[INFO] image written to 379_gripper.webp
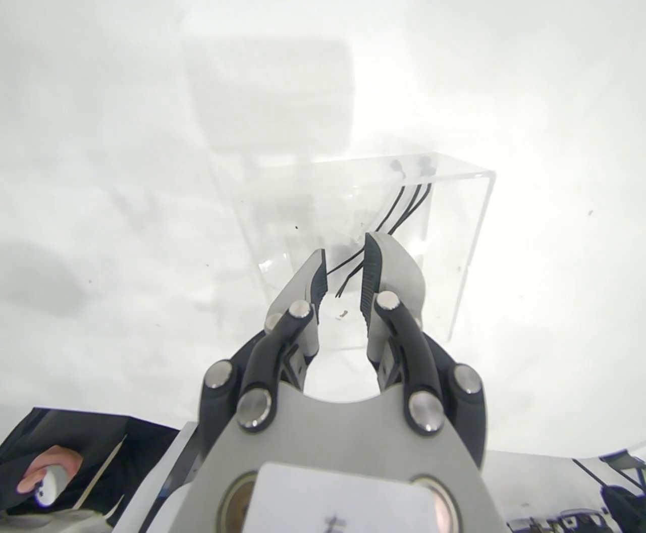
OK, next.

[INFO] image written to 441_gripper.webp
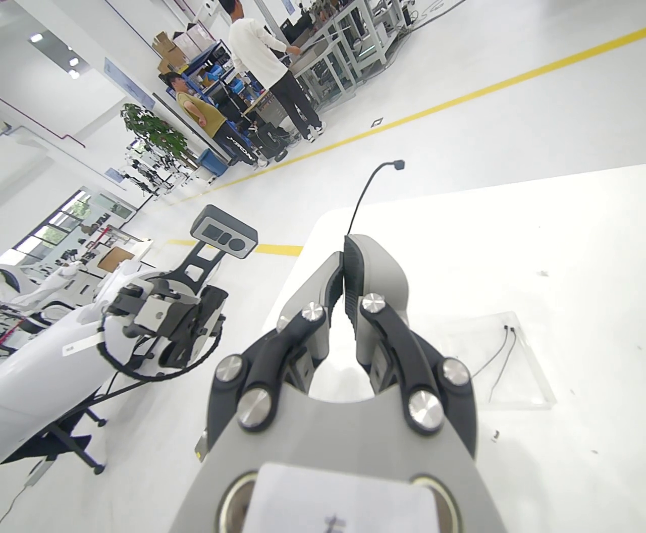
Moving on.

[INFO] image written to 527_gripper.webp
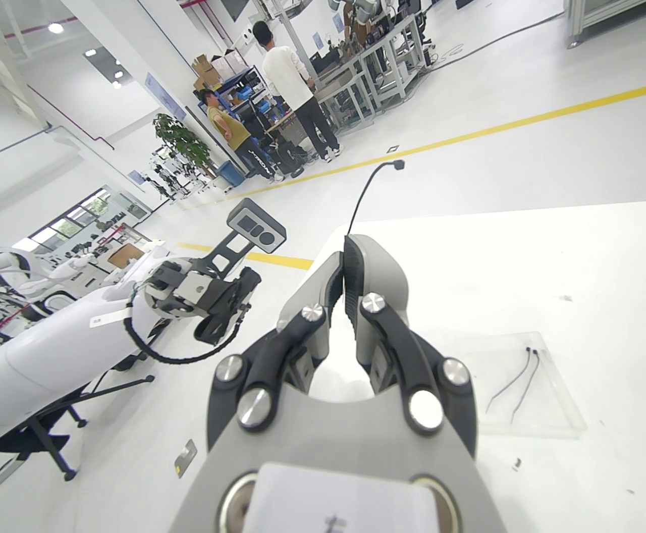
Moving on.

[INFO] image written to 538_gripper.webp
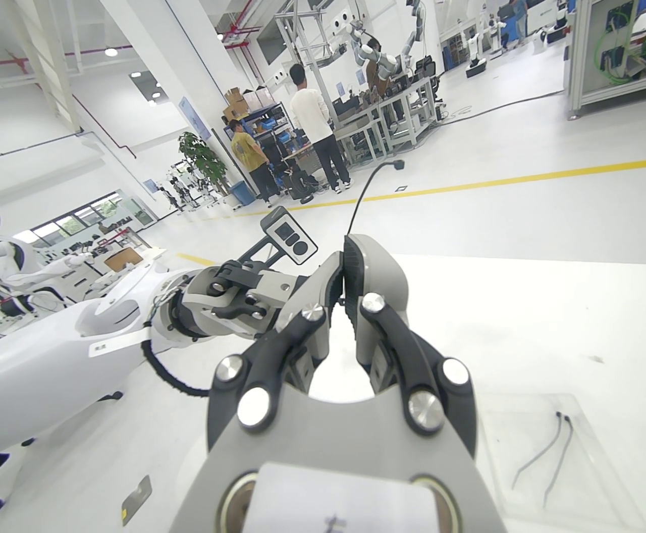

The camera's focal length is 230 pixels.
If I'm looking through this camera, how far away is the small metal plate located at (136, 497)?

43.2 inches.

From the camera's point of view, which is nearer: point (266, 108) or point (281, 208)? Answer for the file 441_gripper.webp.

Point (281, 208).

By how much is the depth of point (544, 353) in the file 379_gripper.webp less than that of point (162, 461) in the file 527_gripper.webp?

44.4 inches.

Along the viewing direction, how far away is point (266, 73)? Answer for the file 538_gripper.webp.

238.3 inches.

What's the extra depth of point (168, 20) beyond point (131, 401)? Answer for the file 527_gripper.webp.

80.2 inches.

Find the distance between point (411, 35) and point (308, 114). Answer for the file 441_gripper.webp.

80.5 inches.

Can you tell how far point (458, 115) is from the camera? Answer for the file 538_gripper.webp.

155.3 inches.

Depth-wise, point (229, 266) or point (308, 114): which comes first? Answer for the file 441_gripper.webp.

Point (229, 266).

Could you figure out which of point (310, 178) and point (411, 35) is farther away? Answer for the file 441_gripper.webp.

Point (411, 35).

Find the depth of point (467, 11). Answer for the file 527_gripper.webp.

176.8 inches.

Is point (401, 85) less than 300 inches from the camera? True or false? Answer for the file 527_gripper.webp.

True.

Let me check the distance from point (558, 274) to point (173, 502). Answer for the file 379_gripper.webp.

17.9 inches.

